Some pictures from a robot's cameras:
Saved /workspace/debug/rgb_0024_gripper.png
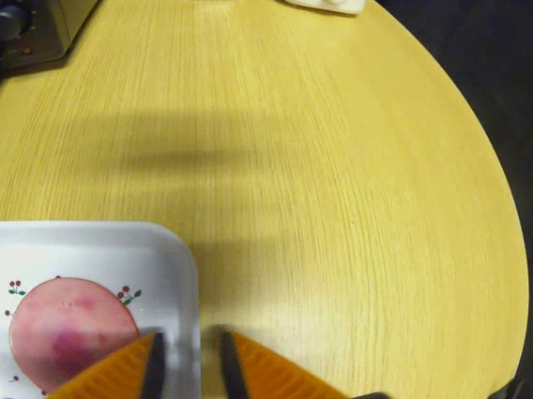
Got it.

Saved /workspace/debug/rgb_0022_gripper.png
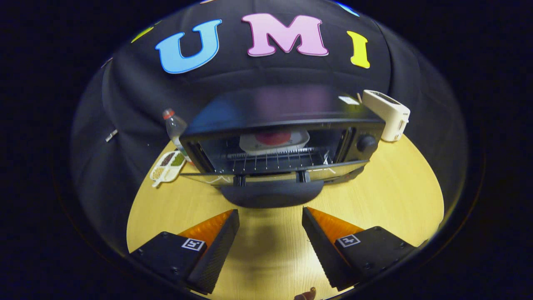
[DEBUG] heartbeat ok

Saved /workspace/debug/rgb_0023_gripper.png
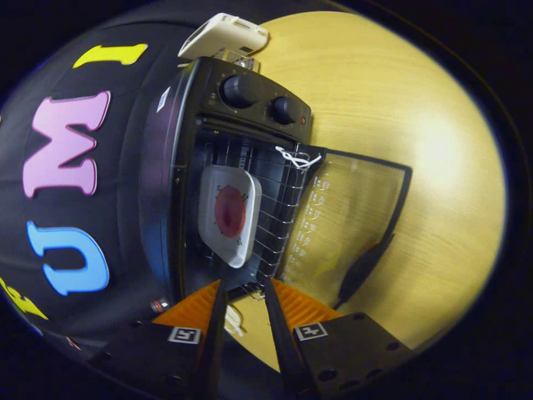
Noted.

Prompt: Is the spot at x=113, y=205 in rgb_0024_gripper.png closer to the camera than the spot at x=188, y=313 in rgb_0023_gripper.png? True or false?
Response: false

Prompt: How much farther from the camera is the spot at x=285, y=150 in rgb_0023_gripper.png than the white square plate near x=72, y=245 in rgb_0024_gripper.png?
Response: 66 mm

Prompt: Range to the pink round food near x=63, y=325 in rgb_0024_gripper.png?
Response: about 134 mm

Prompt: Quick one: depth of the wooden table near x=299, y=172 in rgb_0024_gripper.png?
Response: about 212 mm

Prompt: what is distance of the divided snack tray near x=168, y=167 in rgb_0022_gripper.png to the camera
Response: about 366 mm

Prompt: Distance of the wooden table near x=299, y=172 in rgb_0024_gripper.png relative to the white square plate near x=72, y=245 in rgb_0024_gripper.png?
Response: about 158 mm

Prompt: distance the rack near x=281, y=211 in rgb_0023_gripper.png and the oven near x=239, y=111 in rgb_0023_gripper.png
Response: about 160 mm

